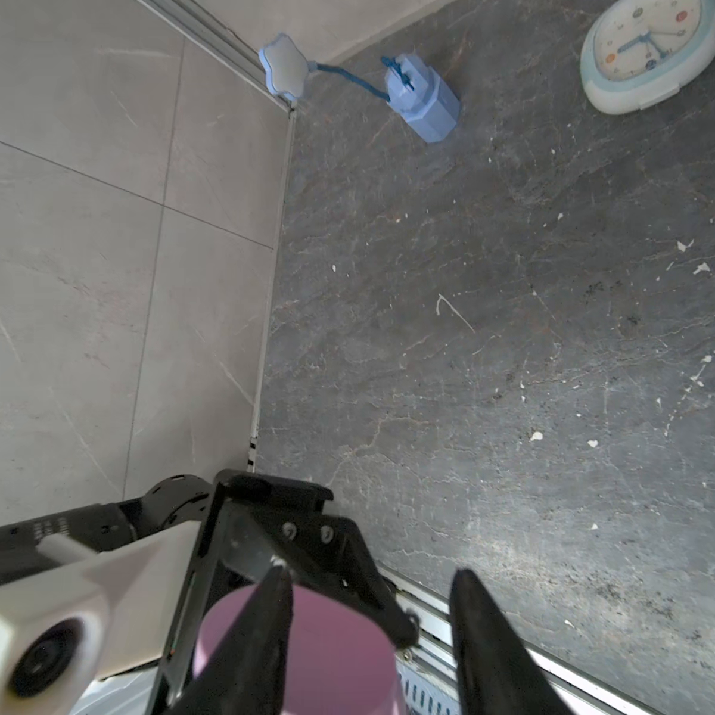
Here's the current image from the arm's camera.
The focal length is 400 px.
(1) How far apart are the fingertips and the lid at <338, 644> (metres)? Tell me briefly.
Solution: It measures 0.03m.
